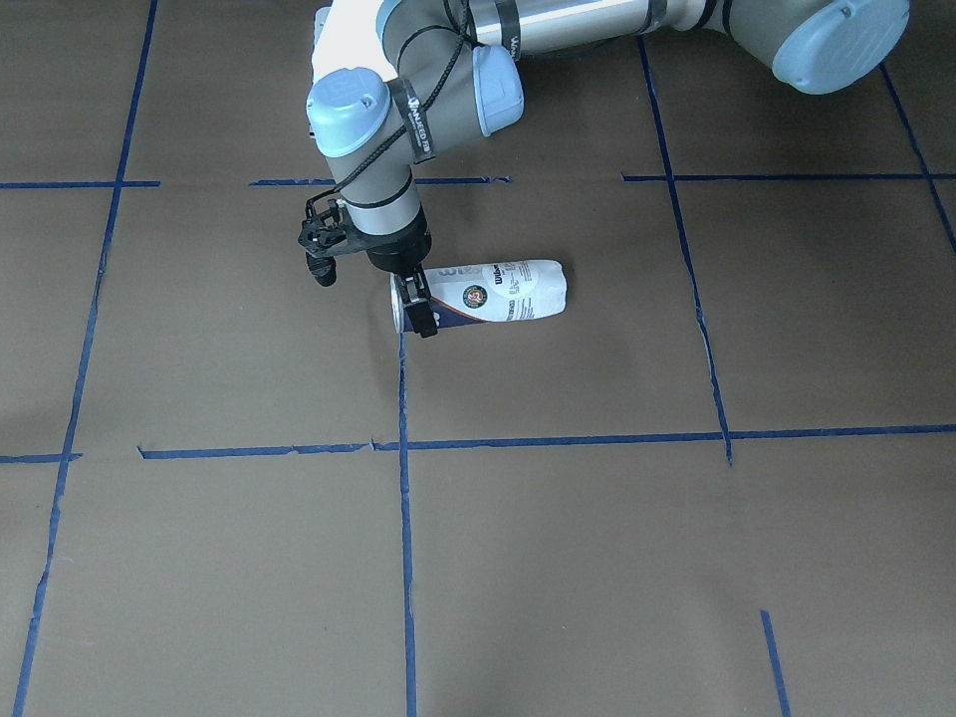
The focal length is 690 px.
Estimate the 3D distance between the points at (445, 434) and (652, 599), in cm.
30.2
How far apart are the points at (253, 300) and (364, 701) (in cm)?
50.7
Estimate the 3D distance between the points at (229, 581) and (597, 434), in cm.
46.0
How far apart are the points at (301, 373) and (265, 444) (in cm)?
10.0
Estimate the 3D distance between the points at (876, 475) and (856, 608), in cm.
16.8
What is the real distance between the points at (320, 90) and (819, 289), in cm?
73.1
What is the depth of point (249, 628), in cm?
74.6
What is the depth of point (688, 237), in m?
0.975
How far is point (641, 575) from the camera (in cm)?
78.1
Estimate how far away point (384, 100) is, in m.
0.607
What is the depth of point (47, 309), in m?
0.886
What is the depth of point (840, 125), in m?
1.078
